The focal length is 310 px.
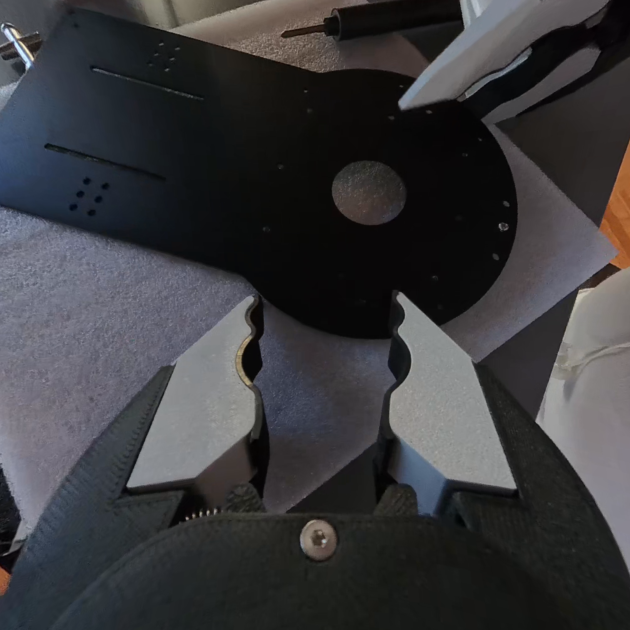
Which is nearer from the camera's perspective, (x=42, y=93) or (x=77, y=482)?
(x=77, y=482)

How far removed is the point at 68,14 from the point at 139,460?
298mm

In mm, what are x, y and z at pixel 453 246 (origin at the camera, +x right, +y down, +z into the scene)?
(75, -37, 165)

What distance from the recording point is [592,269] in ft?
0.562

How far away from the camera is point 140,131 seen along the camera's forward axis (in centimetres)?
18.5

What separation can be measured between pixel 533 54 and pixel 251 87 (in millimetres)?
161

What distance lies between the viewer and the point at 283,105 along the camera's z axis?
19.6 centimetres

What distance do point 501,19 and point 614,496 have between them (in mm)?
265

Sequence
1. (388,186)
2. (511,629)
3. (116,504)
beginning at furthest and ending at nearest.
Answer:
(388,186) > (116,504) > (511,629)

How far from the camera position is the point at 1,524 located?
73.2cm

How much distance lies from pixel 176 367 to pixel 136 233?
0.102 m

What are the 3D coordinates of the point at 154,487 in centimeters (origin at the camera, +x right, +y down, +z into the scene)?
(-3.2, 3.5, 6.2)

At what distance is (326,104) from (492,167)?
0.108 meters

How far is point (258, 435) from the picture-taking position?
0.236ft

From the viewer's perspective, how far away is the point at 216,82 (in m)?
0.200

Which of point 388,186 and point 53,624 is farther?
point 388,186

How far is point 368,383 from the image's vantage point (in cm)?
14.5

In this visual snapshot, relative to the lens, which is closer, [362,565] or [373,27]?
[362,565]

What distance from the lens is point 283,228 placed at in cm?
16.6

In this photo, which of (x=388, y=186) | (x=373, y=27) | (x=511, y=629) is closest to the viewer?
(x=511, y=629)

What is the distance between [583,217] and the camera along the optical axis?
184 millimetres

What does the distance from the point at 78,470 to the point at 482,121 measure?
241mm

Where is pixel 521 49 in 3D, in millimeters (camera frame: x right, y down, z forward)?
(98, -125, 146)
